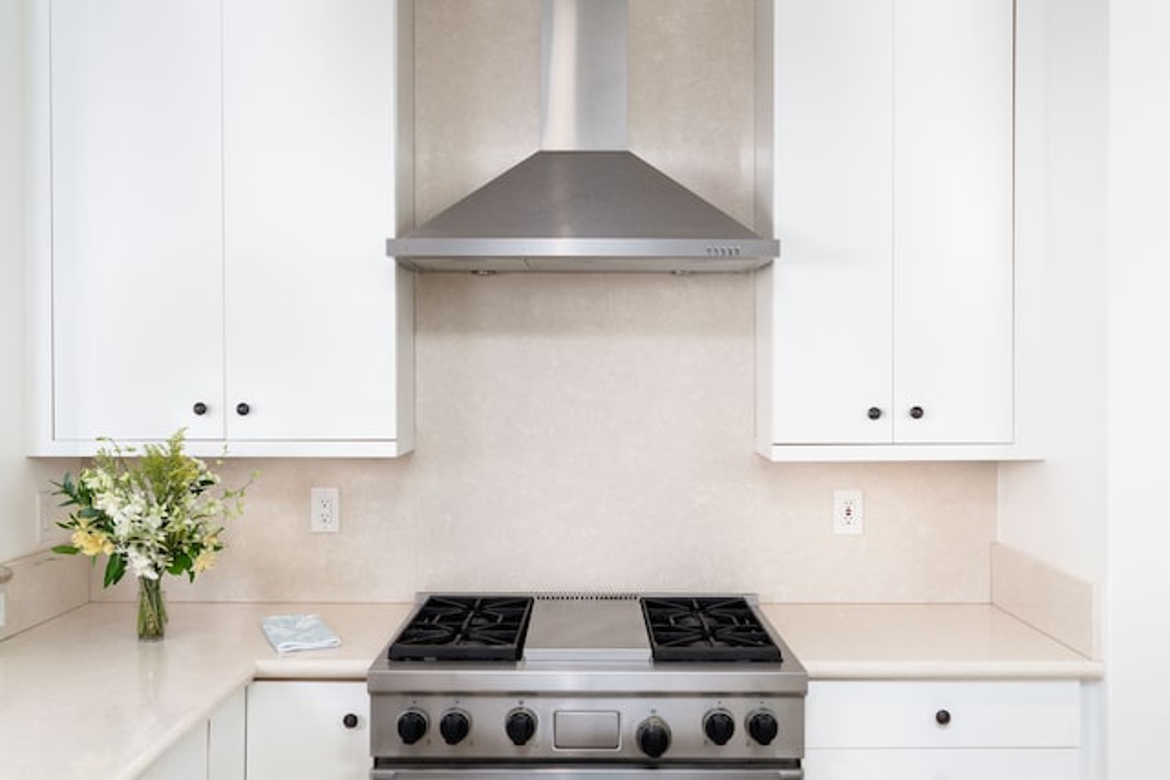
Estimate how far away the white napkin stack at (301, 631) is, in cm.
213.5
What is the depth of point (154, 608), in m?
2.139
